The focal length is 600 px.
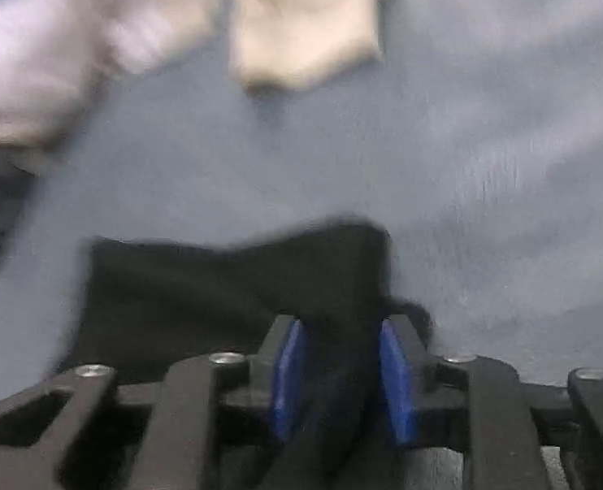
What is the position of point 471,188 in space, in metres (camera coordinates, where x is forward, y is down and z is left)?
(0.276, -0.026, -0.080)

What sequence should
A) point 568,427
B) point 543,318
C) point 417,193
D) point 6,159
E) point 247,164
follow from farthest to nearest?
point 6,159
point 247,164
point 417,193
point 543,318
point 568,427

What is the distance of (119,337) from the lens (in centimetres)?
30.5

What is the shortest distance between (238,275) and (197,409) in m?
0.206

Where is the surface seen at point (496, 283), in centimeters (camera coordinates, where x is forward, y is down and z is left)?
(24.5, 1.7, -8.1)

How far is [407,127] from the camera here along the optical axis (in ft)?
1.045

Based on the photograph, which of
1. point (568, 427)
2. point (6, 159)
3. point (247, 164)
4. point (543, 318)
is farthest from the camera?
point (6, 159)

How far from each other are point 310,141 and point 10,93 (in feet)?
0.867

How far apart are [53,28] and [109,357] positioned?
304 mm

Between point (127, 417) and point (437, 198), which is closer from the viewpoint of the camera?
point (127, 417)

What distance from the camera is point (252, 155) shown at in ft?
1.228

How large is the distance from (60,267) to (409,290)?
273 mm

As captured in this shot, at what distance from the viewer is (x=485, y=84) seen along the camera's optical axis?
1.003 ft

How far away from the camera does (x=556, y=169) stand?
25.6 centimetres

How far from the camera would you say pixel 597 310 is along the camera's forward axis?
21.3cm

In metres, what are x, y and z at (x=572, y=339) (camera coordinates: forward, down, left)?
(0.213, 0.037, -0.103)

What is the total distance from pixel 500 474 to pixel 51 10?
0.506 metres

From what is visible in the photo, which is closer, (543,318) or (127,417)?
(127,417)

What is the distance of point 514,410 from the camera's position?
79mm

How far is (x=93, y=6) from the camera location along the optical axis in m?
0.476

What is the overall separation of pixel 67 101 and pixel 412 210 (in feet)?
1.124

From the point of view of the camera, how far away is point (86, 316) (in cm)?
33.4
